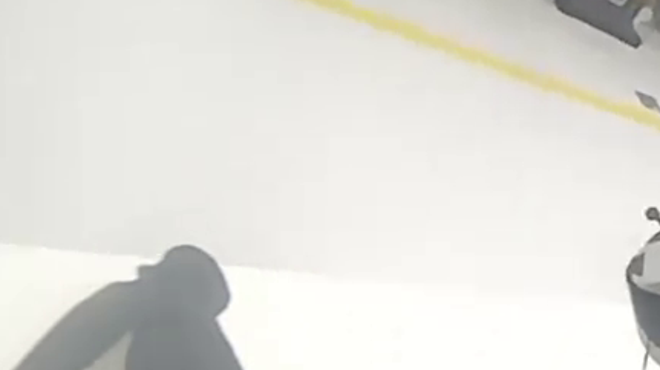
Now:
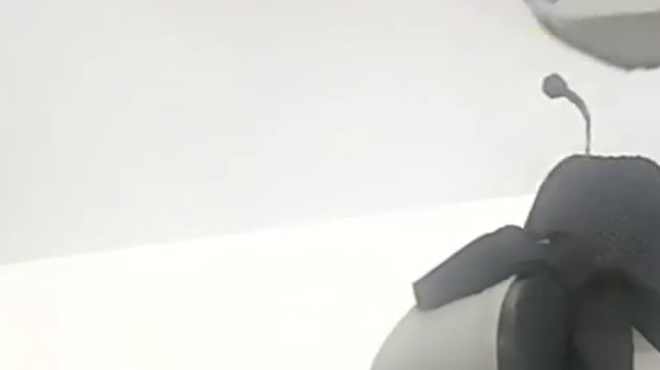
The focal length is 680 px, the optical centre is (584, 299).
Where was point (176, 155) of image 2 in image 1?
[205, 156]
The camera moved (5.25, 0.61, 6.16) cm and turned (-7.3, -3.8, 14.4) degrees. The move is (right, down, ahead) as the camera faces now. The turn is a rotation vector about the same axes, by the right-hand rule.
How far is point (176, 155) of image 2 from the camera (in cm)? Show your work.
Match in image 1: (205, 156)
Lens distortion: small
With the camera's turn undone = (205, 156) rotated by (7.3, 3.8, -14.4) degrees = (219, 164)
Shift in x = 219 − 176 = 43 px
Pixels from centre = 219 − 584 = -365 px
Depth = (focal length × move right − pixels from centre × move ahead) ÷ shift = (680 × 5.25 − (-365) × 6.16) ÷ 43 = (3570 − (-2248.4)) ÷ 43 = 5818.4 ÷ 43 = 135.3 cm
